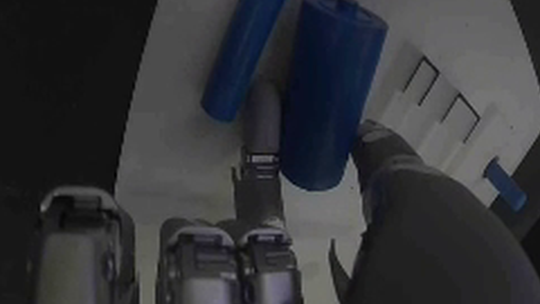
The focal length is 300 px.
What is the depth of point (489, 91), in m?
0.202
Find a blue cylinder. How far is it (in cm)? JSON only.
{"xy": [336, 46], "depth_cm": 9.9}
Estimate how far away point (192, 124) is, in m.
0.123
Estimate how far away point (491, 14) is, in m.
0.160
